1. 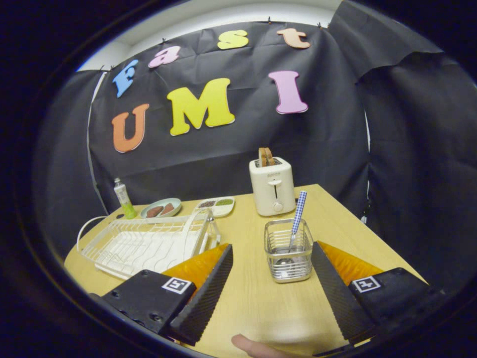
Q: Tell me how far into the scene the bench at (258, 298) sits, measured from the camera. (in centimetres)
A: Looks like 19.4 cm.
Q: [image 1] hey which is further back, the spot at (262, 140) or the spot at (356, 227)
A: The spot at (262, 140).
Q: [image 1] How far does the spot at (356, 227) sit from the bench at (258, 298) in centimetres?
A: My estimate is 29.7 cm.
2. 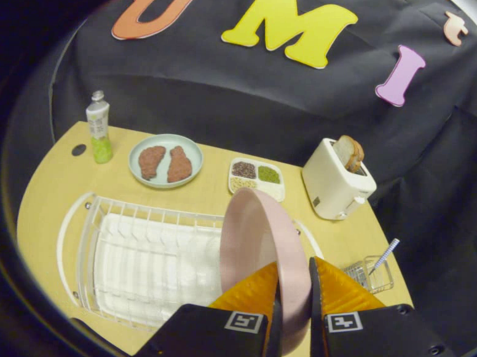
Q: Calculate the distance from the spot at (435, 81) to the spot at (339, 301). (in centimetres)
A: The distance is about 95.9 cm.
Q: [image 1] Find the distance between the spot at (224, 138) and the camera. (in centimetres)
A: Roughly 74.6 cm from the viewpoint.
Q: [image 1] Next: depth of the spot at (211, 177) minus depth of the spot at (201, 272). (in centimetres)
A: 69.6 cm behind.
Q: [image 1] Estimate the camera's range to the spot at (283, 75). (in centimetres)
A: I'd estimate 63.7 cm.
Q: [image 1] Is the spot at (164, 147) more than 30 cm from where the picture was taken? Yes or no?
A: Yes.
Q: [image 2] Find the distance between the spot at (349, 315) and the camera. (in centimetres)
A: Roughly 5.3 cm.
